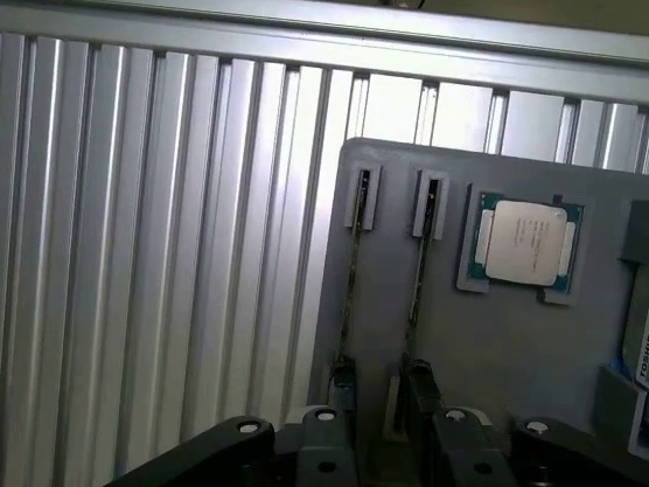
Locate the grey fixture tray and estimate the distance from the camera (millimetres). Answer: <518, 364>, 251 mm
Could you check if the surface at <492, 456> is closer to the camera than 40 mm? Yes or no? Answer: no
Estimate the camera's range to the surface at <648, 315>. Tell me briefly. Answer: Looks like 220 mm.
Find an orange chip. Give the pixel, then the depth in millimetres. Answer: I can't see the orange chip here.
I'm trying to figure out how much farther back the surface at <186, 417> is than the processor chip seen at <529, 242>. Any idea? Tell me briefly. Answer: Just about 54 mm.
